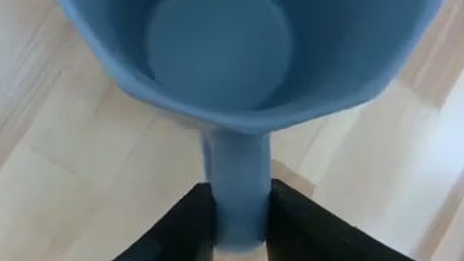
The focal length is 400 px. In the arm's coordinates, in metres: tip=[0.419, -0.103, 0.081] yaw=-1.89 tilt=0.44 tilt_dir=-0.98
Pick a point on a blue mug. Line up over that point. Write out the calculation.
Blue mug: pixel (251, 19)
Spot straight below the gripper: (235, 198)
Offset right in the image ≈ 0.018 m
Offset up in the image ≈ 0.058 m
Image right, in the arm's axes = (cos(yaw), sin(yaw)) = (cos(-1.89), sin(-1.89)) = (-0.314, -0.949)
Image up, in the arm's axes = (-sin(yaw), cos(yaw)) = (0.949, -0.314)
Move = offset right * image right + offset up * image up = 0.018 * (-0.314, -0.949) + 0.058 * (0.949, -0.314) = (0.049, -0.035) m
Goal = tip + move = (0.419, -0.103) + (0.049, -0.035) = (0.468, -0.138) m
Length of the move = sqrt(0.049^2 + (-0.035)^2) = 0.060 m
Lined up already (within 0.02 m)? 0.060 >= 0.02, so no
